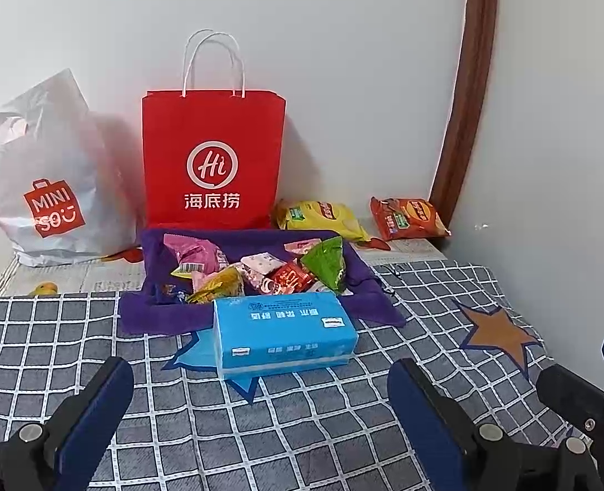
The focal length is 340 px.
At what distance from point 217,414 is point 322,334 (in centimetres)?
14.2

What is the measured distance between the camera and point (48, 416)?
0.25 m

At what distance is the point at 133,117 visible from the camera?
538 millimetres

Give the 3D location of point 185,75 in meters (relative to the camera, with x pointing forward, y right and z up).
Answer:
(0.533, -0.199, 0.309)

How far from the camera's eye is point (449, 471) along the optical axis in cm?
6.6

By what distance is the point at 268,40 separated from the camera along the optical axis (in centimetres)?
54.9

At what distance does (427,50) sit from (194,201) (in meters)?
0.61

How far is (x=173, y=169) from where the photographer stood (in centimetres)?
52.5

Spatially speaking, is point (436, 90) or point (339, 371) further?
point (436, 90)

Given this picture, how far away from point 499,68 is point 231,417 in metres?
0.85

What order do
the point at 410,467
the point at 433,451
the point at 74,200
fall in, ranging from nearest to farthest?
1. the point at 433,451
2. the point at 410,467
3. the point at 74,200

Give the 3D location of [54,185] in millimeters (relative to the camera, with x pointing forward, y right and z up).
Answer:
(415, -372, 99)

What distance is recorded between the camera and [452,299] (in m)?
0.56

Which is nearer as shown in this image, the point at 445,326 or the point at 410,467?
the point at 410,467

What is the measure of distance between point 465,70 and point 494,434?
842 millimetres

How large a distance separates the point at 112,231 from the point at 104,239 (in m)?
0.02

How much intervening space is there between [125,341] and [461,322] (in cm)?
49.7

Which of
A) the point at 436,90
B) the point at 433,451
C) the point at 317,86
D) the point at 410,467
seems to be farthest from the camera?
the point at 436,90

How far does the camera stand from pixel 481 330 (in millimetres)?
490

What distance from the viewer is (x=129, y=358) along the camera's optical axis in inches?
13.78

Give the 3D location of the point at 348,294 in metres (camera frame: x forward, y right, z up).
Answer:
(0.474, 0.066, -0.068)

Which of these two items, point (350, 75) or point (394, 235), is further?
point (394, 235)

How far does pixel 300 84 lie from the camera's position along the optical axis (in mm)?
616
